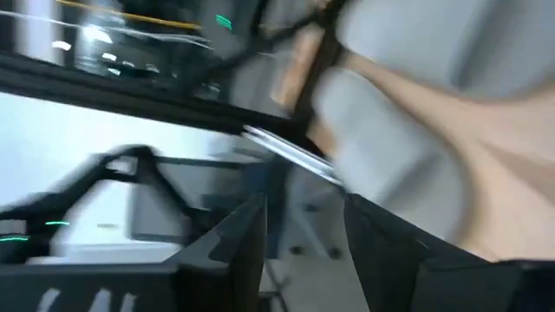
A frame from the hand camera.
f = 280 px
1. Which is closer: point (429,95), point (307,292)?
point (429,95)
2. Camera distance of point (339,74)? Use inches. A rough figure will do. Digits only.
15
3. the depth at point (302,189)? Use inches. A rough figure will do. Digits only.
75
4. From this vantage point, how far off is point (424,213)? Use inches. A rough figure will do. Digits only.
10
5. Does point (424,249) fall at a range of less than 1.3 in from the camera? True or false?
False
